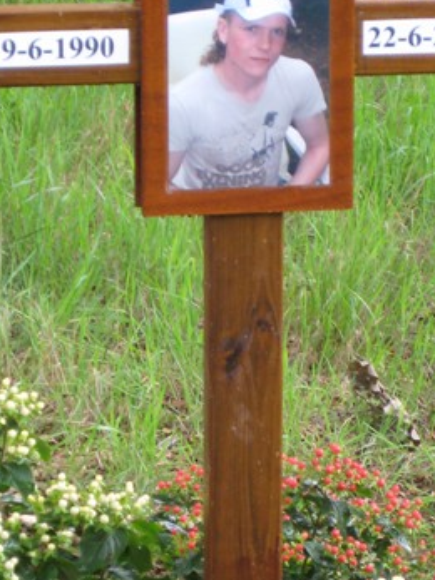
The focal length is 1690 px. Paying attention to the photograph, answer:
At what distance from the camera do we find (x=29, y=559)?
2956mm

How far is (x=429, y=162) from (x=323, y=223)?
0.43 metres

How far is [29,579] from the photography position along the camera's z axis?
2906mm

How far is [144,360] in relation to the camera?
13.3 feet

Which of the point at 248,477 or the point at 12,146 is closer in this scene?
the point at 248,477

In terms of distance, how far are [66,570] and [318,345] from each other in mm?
1450

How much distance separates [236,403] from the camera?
9.24ft

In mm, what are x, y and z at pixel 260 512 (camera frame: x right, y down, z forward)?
(72, 377, 2858)

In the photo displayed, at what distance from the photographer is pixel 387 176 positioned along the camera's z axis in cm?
467

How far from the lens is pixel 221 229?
9.12ft

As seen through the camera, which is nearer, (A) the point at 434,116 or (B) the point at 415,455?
(B) the point at 415,455

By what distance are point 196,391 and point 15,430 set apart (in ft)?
3.43

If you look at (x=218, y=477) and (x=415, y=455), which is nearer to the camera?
(x=218, y=477)

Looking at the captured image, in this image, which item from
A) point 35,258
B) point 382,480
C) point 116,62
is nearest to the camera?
point 116,62

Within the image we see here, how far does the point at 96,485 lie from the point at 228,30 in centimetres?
85

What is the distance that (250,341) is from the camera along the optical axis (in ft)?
9.21

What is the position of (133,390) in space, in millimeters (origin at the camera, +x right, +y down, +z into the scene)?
(-195, 232, 3901)

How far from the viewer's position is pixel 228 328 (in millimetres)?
2800

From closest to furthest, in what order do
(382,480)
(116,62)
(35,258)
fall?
(116,62), (382,480), (35,258)

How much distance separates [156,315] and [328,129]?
1.46 metres

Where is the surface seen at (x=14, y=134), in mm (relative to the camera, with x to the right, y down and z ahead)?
(-576, -441, 4814)

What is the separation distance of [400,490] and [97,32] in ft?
4.75

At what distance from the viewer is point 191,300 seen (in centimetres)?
422
